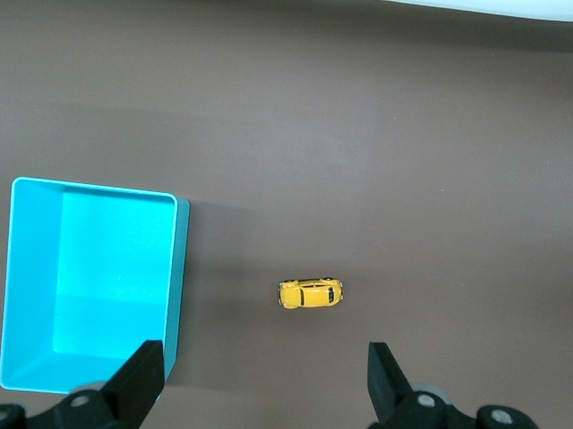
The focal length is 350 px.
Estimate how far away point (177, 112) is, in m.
0.599
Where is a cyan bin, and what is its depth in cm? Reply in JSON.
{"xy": [94, 270], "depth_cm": 61.1}
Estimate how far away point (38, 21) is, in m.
0.589
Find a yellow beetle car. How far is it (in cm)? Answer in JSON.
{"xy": [315, 292], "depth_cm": 58.3}
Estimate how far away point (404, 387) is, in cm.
11.6
